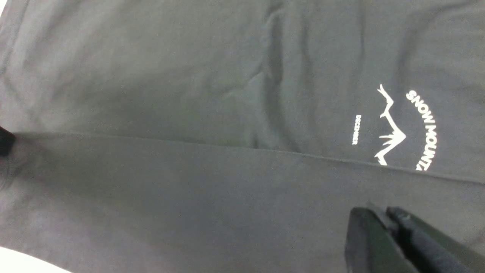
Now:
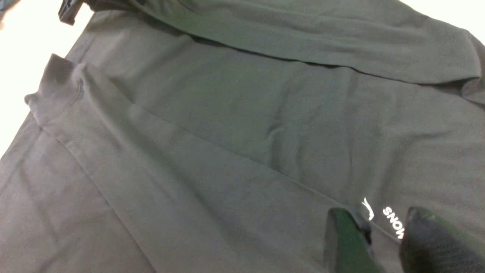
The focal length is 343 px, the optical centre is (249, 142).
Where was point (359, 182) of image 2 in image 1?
[375, 67]
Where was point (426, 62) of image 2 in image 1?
out of view
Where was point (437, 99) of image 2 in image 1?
out of view
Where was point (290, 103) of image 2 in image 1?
out of view
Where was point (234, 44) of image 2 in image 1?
out of view
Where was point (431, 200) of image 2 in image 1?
[457, 79]
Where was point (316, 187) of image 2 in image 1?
[327, 77]
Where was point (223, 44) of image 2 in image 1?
out of view
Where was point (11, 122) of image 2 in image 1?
out of view
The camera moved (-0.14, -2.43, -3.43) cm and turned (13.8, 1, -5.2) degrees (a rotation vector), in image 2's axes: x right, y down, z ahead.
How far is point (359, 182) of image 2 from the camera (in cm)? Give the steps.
Match in image 1: (375, 67)
Lens distortion: small
With the camera's turn undone = (375, 67) rotated by (-13.8, -1, 5.2) degrees = (368, 162)
Parallax in y = 162 − 182 = -20 px
Pixels from centre = 162 − 142 = 20 px
Depth = (focal length × move down − pixels from centre × move ahead) / parallax = (343 × (-2.43) − 20 × (-3.43)) / (-20) = (-833.49 − (-68.6)) / (-20) = -764.89 / (-20) = 38.2 cm
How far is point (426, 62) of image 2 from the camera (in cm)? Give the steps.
Match in image 1: out of view, so can't triangulate
Depth ≈ 43.8 cm
